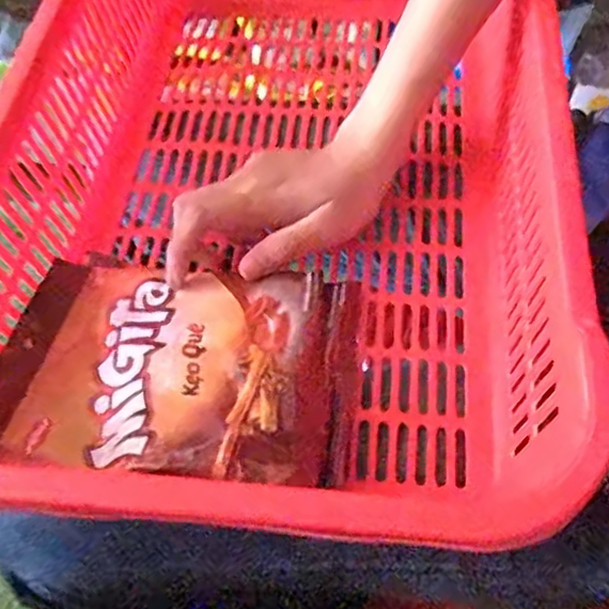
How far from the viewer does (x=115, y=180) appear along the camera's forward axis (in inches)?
16.75

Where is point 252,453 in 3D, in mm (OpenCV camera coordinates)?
(-23, 67, 285)

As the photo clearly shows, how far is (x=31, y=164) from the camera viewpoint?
35.3cm

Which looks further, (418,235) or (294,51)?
(294,51)

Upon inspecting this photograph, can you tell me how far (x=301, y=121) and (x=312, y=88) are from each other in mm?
33

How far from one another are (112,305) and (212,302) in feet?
0.193

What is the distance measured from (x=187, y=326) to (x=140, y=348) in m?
0.026

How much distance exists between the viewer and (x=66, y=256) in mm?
391

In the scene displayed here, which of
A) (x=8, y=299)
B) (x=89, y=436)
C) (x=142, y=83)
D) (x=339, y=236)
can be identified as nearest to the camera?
(x=89, y=436)

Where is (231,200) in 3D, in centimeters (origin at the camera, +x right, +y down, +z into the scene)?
(-4.0, -5.8, 36.1)

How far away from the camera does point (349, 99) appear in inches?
18.43

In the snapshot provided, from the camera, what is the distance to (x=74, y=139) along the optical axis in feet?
1.325

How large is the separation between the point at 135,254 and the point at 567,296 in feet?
0.843

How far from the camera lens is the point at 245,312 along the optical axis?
1.106 ft

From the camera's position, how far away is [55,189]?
0.376 metres

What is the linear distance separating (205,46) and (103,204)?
0.158 metres

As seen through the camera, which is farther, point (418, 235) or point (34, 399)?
point (418, 235)

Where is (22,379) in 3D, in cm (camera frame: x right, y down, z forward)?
(-13.7, 3.7, 31.7)

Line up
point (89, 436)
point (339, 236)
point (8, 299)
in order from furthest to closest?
point (339, 236)
point (8, 299)
point (89, 436)

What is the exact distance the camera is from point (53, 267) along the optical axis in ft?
1.220

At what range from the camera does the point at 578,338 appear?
25.4 cm

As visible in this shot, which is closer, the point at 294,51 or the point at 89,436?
the point at 89,436

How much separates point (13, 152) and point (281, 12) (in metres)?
0.260
